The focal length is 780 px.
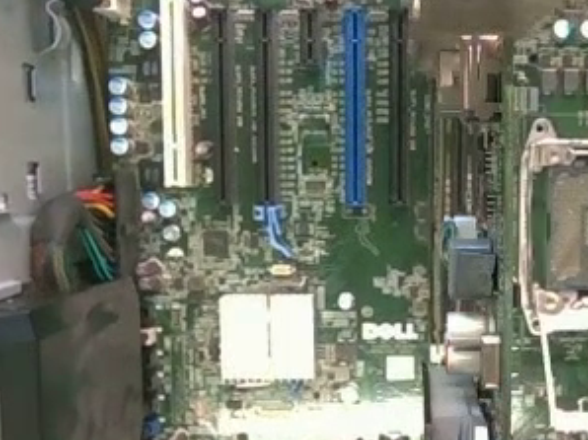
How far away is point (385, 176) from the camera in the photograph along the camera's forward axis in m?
0.366

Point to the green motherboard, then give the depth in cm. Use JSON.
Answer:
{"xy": [289, 247], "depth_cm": 37.3}

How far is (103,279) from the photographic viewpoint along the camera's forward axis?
14.11 inches

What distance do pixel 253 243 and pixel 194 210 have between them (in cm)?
3.2

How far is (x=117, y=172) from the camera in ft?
1.202

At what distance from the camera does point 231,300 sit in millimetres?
374

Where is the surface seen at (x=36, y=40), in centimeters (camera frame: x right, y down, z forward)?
(-10.1, -7.1, 33.2)

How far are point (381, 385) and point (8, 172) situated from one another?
0.187 meters

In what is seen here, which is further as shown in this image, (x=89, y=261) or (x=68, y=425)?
(x=89, y=261)

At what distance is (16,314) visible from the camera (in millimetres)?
269

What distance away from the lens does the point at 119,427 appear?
339 mm

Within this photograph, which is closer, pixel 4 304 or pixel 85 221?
pixel 4 304

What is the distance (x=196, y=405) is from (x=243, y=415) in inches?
0.92

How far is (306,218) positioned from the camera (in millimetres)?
372

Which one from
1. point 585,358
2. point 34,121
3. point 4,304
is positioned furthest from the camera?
point 585,358

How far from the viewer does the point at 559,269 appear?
0.355 m

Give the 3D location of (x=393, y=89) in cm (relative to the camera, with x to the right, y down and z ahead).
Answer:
(4.6, -6.0, 35.8)

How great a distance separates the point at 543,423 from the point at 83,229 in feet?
0.750

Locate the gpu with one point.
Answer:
(458, 425)
